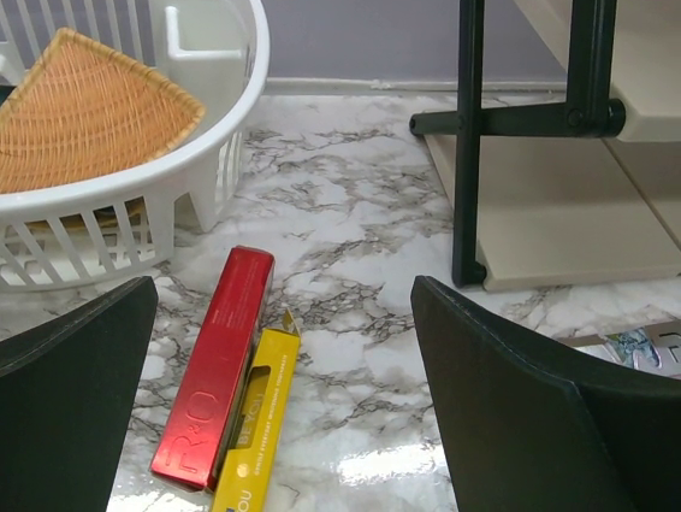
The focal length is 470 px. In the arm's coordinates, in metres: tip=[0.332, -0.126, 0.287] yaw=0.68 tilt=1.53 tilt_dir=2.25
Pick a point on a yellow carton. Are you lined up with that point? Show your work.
Yellow carton: pixel (241, 490)
Spot straight below the gripper: (252, 452)
Error right in the image ≈ -0.007 m
Error up in the image ≈ -0.024 m
Image right, in the arm's axes = (cos(yaw), sin(yaw)) = (cos(0.68), sin(0.68)) = (0.778, 0.629)
Image up, in the arm's axes = (-sin(yaw), cos(yaw)) = (-0.629, 0.778)
Move = error right × image right + error up × image up = -0.007 × (0.778, 0.629) + (-0.024) × (-0.629, 0.778) = (0.010, -0.023) m
Goal = tip + move = (0.332, -0.126) + (0.010, -0.023) = (0.342, -0.149) m
Distance to move = √(0.010² + (-0.023)²) = 0.025 m
Lined up (within 0.02 m)? 0.025 ≥ 0.02, so no
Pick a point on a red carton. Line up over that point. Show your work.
Red carton: pixel (201, 422)
Spot straight below the gripper: (252, 452)
Error right in the image ≈ -0.037 m
Error up in the image ≈ 0.017 m
Image right, in the arm's axes = (cos(yaw), sin(yaw)) = (cos(0.68), sin(0.68)) = (0.778, 0.629)
Image up, in the arm's axes = (-sin(yaw), cos(yaw)) = (-0.629, 0.778)
Move = error right × image right + error up × image up = -0.037 × (0.778, 0.629) + 0.017 × (-0.629, 0.778) = (-0.039, -0.010) m
Goal = tip + move = (0.332, -0.126) + (-0.039, -0.010) = (0.293, -0.136) m
Distance to move = √((-0.039)² + (-0.010)²) = 0.040 m
Lined up to begin with (within 0.02 m)? 0.040 ≥ 0.02, so no
